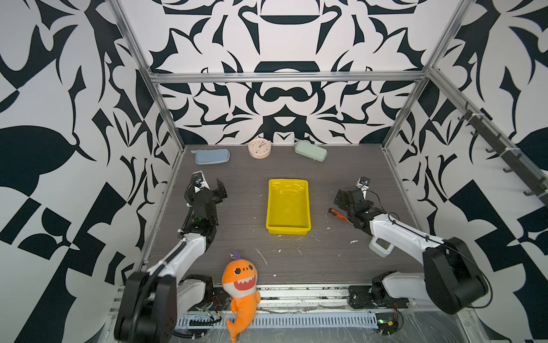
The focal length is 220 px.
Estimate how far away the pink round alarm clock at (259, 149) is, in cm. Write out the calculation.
Edge pixels: (247, 149), (271, 149)
Real span ≈ 13.1 cm
Span in the image = 271 − 247 = 24 px
Distance from the camera = focal length × real span ÷ span in the image = 220 × 13.1 ÷ 24 = 120.1 cm
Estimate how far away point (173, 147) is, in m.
1.254
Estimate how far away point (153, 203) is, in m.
1.011
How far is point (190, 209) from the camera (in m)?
0.645
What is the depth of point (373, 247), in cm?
83.8
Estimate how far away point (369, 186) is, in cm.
79.3
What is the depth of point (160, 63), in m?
0.929
